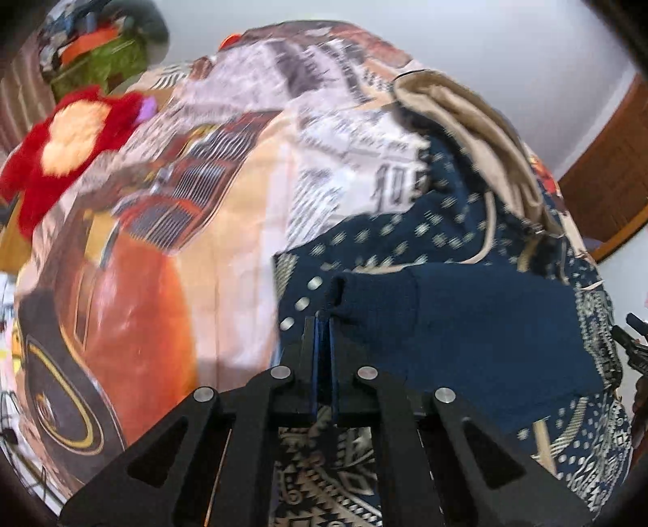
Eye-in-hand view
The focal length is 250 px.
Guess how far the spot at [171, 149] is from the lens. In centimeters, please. 20.5 cm.
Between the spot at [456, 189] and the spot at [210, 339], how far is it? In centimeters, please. 25.0 cm.
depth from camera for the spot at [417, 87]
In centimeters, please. 28.3 cm.
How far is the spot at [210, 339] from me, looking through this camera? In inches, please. 6.2 in.
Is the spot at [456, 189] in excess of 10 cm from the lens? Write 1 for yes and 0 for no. 1
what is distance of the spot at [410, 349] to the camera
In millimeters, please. 132 mm.
